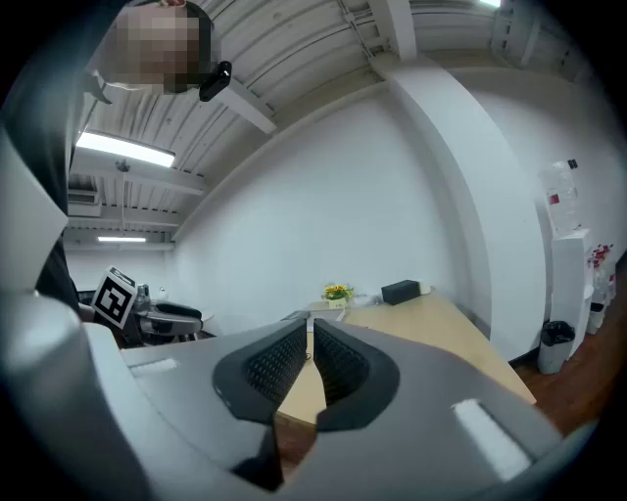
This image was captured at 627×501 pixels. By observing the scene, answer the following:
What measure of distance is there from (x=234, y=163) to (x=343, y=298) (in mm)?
2061

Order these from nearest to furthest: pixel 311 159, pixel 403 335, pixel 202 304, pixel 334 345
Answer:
pixel 334 345 → pixel 403 335 → pixel 311 159 → pixel 202 304

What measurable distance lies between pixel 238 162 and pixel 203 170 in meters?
0.843

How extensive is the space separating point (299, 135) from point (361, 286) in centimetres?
160.6

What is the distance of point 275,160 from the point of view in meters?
1.463

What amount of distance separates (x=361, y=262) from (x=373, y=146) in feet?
3.232

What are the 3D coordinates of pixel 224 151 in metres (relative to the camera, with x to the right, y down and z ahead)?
(-1.273, -1.394, 1.680)

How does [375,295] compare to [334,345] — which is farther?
[375,295]

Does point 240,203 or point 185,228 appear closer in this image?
point 240,203

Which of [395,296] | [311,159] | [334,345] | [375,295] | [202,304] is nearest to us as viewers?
[334,345]

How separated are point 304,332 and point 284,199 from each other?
4.832ft

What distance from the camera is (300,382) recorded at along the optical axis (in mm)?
389

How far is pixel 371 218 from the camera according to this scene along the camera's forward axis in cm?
108.9

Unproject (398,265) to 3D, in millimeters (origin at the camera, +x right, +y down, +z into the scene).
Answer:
(619, 121, 1011)

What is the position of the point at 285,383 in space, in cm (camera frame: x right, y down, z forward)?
(-1.9, 8.5, 7.4)

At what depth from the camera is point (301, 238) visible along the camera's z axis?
1363mm

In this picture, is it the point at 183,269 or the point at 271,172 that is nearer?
the point at 271,172

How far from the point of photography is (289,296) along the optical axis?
1.444 m

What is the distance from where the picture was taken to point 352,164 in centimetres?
113.7

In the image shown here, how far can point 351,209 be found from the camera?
3.803ft

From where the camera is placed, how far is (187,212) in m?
2.308

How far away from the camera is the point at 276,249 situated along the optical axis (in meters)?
1.487

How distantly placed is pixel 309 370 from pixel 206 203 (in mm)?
2693
